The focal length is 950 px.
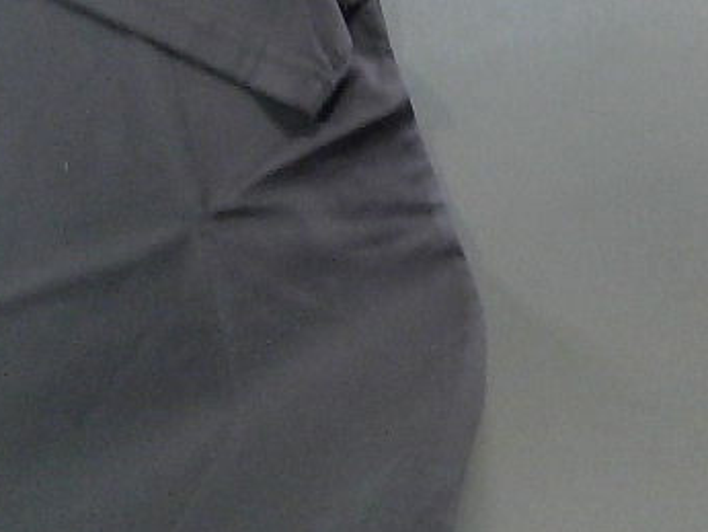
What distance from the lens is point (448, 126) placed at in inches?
16.39

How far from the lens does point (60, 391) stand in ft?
1.293

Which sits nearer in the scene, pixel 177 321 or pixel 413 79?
pixel 177 321

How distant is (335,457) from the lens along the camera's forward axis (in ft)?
1.262

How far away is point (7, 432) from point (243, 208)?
12.9cm

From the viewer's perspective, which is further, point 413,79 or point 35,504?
point 413,79

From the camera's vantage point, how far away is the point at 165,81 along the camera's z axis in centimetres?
40.6

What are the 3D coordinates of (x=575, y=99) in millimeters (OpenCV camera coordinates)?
(98, -74, 413)

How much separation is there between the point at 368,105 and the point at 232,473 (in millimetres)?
160

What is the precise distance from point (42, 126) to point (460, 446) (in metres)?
0.221

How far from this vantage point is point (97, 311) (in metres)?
0.395

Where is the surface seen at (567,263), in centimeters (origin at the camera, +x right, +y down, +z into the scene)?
(9.1, -0.1, 40.2)

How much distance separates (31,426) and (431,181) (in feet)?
0.625

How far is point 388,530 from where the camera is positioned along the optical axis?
0.375m

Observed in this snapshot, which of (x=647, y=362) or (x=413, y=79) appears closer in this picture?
(x=647, y=362)

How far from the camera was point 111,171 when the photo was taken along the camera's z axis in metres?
0.402

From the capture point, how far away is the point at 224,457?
38.4 centimetres
